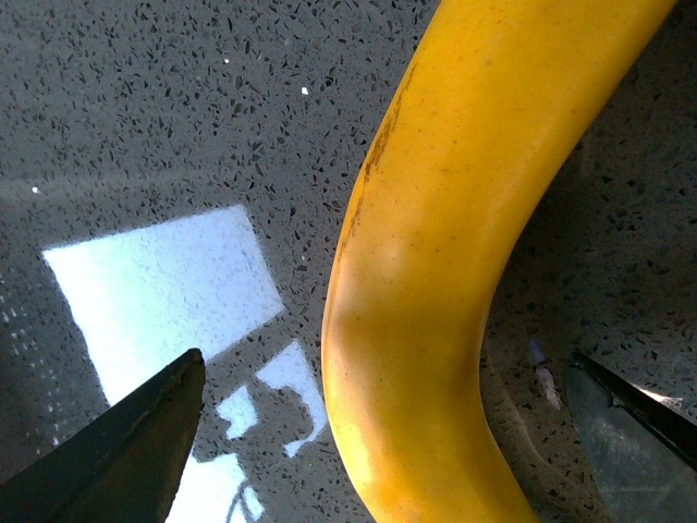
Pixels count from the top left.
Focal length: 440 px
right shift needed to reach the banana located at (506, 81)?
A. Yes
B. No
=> A.
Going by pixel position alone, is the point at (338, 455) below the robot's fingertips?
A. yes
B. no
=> A.
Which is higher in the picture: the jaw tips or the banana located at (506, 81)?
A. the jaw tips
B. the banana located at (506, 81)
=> B.
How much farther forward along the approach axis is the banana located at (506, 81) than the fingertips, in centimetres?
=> 0.5 cm
